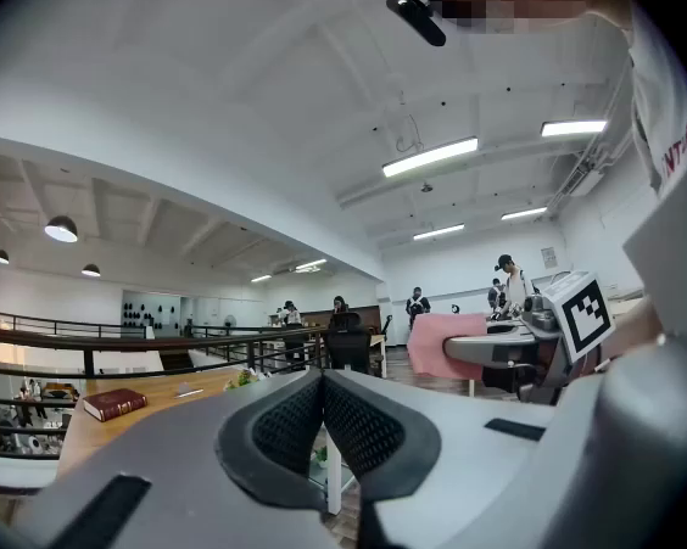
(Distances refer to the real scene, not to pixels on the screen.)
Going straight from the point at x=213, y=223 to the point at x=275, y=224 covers ten feet.
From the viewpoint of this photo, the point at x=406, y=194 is twelve feet away.
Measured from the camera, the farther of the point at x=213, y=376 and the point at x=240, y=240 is the point at x=240, y=240.
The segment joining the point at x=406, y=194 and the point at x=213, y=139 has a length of twelve feet.
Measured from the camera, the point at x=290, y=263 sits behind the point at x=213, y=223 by eight feet.
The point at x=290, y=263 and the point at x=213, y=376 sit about eighteen feet from each other.
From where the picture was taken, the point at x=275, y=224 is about seven feet away.
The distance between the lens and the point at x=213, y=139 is five feet.
